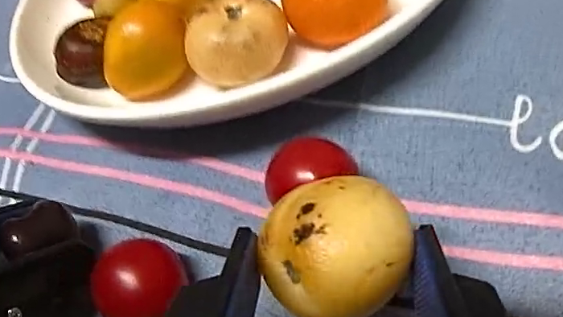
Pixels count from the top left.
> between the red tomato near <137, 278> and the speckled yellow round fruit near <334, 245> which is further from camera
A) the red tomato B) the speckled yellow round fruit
A) the red tomato
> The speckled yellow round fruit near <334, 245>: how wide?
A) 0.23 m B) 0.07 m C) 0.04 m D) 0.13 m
C) 0.04 m
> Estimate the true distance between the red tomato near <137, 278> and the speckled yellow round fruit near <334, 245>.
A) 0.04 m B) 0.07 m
B) 0.07 m
